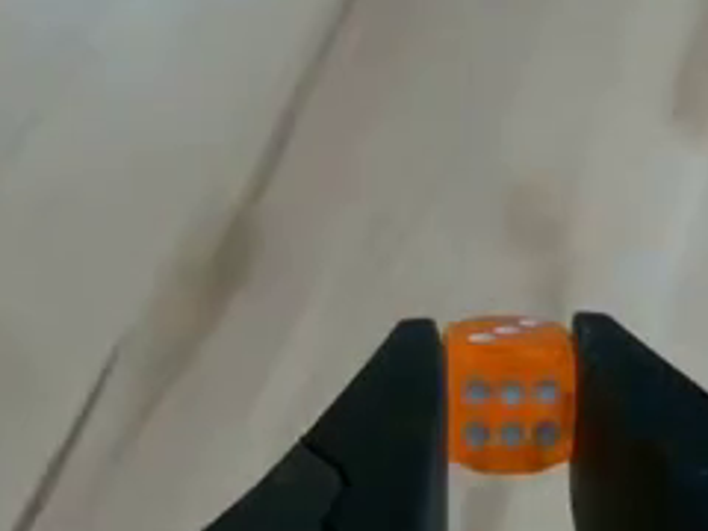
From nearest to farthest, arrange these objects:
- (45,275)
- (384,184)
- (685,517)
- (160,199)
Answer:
1. (685,517)
2. (45,275)
3. (160,199)
4. (384,184)

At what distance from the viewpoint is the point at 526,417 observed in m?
0.102

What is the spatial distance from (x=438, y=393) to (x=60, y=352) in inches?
7.93

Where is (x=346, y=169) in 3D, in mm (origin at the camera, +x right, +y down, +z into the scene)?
(-2, -33, 324)

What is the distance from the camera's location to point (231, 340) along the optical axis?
289 mm

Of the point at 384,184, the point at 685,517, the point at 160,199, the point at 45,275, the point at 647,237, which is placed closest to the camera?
the point at 685,517

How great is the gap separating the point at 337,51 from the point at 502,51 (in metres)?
0.073

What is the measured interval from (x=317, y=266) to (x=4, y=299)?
3.66 inches

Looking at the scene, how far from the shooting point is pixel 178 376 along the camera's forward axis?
0.279 metres

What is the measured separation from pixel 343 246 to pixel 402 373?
0.225 meters

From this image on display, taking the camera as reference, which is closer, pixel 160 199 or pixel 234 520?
pixel 234 520

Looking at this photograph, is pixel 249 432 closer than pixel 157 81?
Yes

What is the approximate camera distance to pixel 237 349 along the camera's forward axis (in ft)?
0.947

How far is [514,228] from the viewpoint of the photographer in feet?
1.136

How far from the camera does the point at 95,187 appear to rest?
0.938ft

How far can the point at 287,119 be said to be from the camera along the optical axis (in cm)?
32.0

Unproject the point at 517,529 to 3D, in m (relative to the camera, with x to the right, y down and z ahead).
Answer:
(0.053, 0.085, 0.310)

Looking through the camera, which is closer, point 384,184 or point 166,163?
point 166,163

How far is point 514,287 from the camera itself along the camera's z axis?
1.110 ft

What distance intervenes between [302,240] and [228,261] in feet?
0.084

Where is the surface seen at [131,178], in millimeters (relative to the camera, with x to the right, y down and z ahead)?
(-66, -26, 291)

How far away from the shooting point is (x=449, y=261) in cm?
33.0

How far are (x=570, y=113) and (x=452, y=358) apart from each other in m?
0.292
